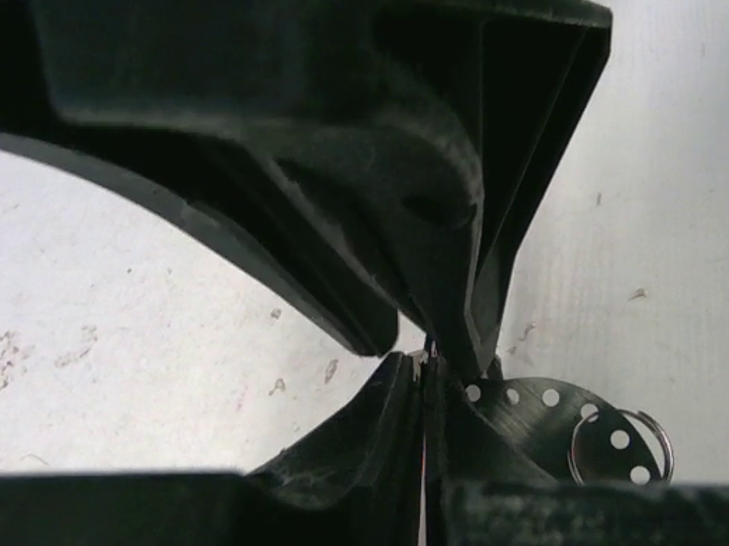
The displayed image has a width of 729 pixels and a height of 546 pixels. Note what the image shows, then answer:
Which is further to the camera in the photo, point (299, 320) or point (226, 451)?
point (299, 320)

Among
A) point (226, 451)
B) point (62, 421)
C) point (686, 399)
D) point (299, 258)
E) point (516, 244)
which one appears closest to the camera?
point (299, 258)

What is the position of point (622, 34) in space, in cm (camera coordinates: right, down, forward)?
(13.1, -12.1, 29.7)

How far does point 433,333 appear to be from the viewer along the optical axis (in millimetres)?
117

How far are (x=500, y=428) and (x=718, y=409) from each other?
0.092 metres

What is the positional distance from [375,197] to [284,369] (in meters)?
0.195

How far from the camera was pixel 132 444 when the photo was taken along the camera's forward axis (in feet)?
0.894

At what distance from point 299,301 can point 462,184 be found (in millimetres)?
59

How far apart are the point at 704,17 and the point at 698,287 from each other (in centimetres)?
15.7

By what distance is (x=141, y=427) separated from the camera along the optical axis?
0.906 feet

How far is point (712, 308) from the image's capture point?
201mm

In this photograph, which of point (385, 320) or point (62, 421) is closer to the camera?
point (385, 320)

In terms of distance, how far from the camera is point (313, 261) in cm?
11.6

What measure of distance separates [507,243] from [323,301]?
4.1 centimetres

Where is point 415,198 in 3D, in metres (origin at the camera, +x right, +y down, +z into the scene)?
(0.006, -0.009, 0.075)

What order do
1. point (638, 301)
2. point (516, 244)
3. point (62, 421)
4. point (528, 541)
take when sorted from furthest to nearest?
1. point (62, 421)
2. point (638, 301)
3. point (516, 244)
4. point (528, 541)

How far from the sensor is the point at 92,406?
29.5cm

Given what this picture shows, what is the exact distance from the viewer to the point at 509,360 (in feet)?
0.730

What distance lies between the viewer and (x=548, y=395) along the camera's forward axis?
140 millimetres

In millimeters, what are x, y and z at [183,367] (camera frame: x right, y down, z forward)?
(-81, 43, 286)

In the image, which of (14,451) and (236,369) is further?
(14,451)

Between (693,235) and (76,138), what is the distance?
216 millimetres

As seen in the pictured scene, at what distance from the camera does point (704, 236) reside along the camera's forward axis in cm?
21.8
